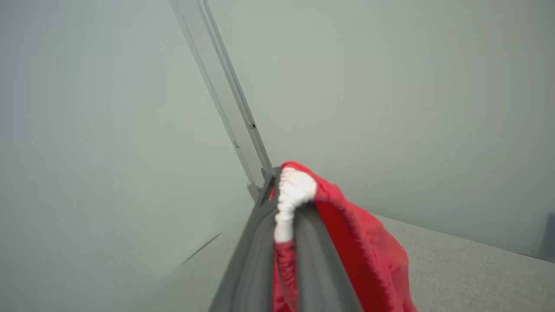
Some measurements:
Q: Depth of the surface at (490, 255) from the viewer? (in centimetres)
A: 26.8cm
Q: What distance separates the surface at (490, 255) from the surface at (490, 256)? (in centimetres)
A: 0.2cm
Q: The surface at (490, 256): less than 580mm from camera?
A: yes
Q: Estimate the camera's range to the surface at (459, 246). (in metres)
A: 0.295m
